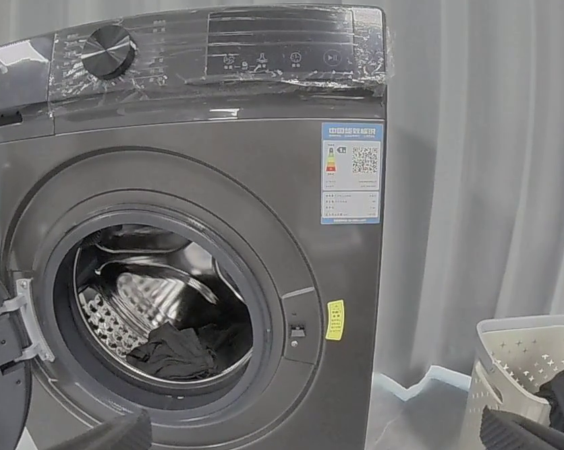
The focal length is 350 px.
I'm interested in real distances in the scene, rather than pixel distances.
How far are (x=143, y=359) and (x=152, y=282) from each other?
0.205 m

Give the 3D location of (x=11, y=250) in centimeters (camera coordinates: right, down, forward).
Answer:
(-38.4, 3.3, 42.6)

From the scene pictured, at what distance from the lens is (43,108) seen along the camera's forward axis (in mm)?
364

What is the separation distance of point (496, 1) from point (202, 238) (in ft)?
2.904

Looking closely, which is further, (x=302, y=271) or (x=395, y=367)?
(x=395, y=367)

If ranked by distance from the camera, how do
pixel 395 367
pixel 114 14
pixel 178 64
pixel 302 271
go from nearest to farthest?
pixel 178 64 < pixel 302 271 < pixel 114 14 < pixel 395 367

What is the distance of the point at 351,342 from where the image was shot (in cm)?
43.0

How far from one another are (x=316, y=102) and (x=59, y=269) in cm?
39.6

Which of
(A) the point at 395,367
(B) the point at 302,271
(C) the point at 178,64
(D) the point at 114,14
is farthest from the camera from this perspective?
(A) the point at 395,367

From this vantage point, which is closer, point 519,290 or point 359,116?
point 359,116

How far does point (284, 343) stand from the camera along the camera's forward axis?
0.443m

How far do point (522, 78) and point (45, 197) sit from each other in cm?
99.3

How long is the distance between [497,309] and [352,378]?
25.13 inches

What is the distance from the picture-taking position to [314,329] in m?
0.433

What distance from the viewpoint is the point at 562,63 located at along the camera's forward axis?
696 millimetres

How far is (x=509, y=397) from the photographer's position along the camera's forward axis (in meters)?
0.452

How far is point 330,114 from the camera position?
36.3cm

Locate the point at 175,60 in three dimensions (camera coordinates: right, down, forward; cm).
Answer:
(-11.6, -17.7, 35.0)

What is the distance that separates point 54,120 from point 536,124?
3.252ft

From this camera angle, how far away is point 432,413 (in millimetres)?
834

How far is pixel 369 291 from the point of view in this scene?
0.412 meters

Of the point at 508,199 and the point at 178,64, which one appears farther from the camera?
the point at 508,199

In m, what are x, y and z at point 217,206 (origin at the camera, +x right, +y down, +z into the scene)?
(-0.075, -0.022, 0.402)
